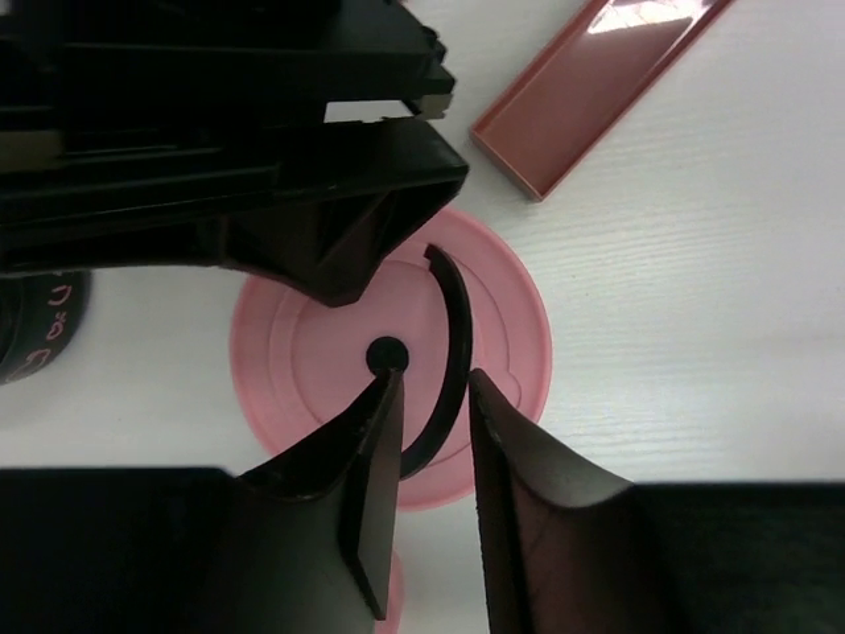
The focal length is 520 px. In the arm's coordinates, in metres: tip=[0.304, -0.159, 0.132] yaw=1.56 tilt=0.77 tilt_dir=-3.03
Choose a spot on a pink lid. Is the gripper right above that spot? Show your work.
Pink lid: pixel (300, 370)
Spot straight below the gripper: (447, 355)
Gap right in the image ≈ -0.057 m
Gap up in the image ≈ -0.006 m
Image right, in the arm's axes = (cos(yaw), sin(yaw)) = (cos(1.56), sin(1.56)) = (0.011, 1.000)
Image up, in the arm's axes = (-sin(yaw), cos(yaw)) = (-1.000, 0.011)
Move = gap right * image right + gap up * image up = -0.057 * (0.011, 1.000) + (-0.006) * (-1.000, 0.011) = (0.005, -0.057) m
Target = tip + move = (0.304, -0.159) + (0.005, -0.057) = (0.309, -0.216) m
Distance to move = sqrt(0.005^2 + (-0.057)^2) = 0.057 m
Lined up (within 0.02 m)? 0.057 >= 0.02, so no
